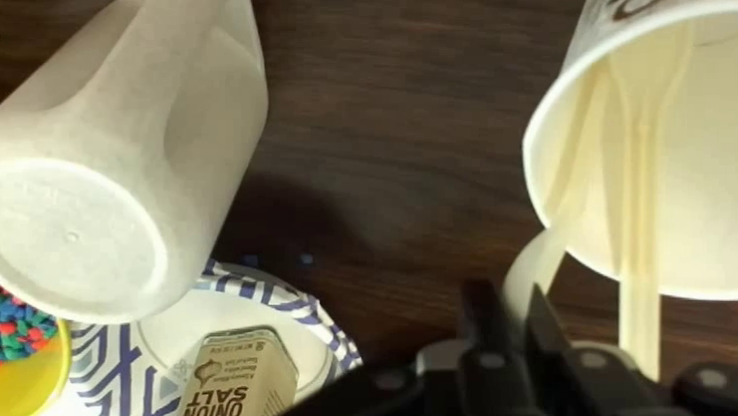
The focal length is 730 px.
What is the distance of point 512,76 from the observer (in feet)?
0.964

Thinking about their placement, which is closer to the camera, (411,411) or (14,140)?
(411,411)

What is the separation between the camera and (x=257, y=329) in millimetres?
374

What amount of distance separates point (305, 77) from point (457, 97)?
2.50 inches

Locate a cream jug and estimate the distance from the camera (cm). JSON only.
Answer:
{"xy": [119, 140], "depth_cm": 20.2}

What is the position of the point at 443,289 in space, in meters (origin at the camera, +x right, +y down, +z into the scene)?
(0.038, 0.041, 0.367)

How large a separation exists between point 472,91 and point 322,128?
67mm

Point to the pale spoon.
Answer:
[536,259]

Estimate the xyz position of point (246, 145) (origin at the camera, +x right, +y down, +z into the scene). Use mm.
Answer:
(-47, -24, 281)

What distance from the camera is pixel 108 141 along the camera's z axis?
0.201m

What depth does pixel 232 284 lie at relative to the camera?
0.308 metres

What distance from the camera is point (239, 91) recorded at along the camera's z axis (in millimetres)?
269

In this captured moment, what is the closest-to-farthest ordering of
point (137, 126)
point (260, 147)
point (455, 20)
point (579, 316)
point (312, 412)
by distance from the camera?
point (312, 412), point (137, 126), point (455, 20), point (260, 147), point (579, 316)

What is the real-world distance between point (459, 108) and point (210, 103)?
4.36 inches

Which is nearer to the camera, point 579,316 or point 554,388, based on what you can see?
point 554,388

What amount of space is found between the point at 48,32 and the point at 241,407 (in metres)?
0.182

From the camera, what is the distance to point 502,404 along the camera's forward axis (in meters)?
0.107

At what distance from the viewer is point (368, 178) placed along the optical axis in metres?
0.332

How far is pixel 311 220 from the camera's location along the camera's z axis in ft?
1.149

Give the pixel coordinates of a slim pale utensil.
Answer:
(640, 201)
